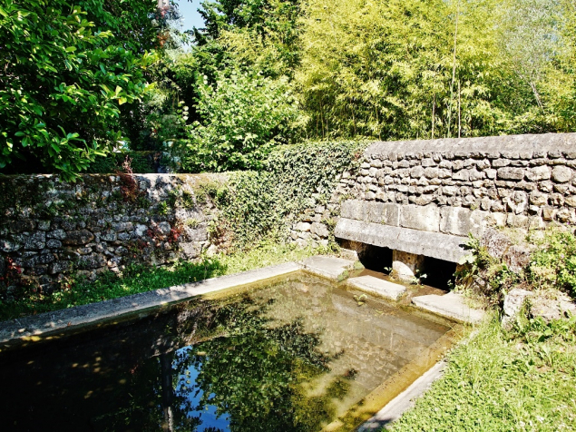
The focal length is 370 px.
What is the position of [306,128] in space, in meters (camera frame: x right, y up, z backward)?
(0.39, 1.90, -7.97)

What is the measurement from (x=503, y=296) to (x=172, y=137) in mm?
9547

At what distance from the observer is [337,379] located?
3102mm

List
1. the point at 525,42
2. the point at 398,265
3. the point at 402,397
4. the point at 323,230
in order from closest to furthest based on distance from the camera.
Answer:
the point at 402,397
the point at 398,265
the point at 323,230
the point at 525,42

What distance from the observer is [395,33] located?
627 centimetres

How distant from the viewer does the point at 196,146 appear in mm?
6824

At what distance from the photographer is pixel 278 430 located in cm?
251

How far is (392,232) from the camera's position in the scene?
5.46m

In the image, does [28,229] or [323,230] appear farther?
[323,230]

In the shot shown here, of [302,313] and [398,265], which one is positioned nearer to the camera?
[302,313]

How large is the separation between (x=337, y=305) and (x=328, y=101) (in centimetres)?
442

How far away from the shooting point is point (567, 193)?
4.09 m

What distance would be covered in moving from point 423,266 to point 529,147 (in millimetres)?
2086

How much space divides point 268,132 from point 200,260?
108 inches

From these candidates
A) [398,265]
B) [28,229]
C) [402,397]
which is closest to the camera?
[402,397]

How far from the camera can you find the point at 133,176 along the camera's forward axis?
5.31m

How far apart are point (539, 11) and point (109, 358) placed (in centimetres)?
1029

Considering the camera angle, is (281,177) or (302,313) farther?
(281,177)

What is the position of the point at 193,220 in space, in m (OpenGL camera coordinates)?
(-1.52, -0.08, -5.85)

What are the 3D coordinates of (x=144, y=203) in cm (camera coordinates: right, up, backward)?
(-212, 18, -535)

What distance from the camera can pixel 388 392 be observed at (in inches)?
113

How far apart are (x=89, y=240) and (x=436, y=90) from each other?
5716 mm

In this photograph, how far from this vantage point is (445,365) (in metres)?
3.13
